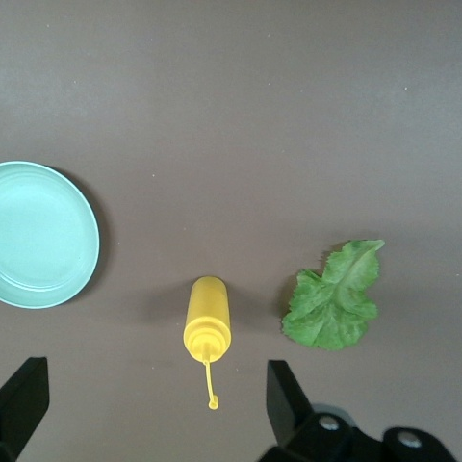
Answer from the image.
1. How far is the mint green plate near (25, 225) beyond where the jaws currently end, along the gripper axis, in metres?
0.346m.
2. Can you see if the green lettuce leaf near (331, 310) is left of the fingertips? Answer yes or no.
No.
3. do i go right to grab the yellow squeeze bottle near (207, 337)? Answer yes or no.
Yes.
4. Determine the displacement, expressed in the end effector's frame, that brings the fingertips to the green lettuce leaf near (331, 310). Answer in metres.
Right by 0.205m, down by 0.079m and forward by 0.313m.
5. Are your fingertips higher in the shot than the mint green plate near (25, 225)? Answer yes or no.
No.
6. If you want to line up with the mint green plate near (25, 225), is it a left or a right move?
Left.
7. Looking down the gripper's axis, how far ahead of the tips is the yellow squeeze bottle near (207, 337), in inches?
5.6in.
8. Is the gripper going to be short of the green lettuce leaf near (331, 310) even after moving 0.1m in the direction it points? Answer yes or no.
Yes.
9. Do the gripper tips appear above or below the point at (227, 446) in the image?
Above.
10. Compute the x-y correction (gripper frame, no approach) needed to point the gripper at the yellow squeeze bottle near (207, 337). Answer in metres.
Right by 0.031m and down by 0.045m.
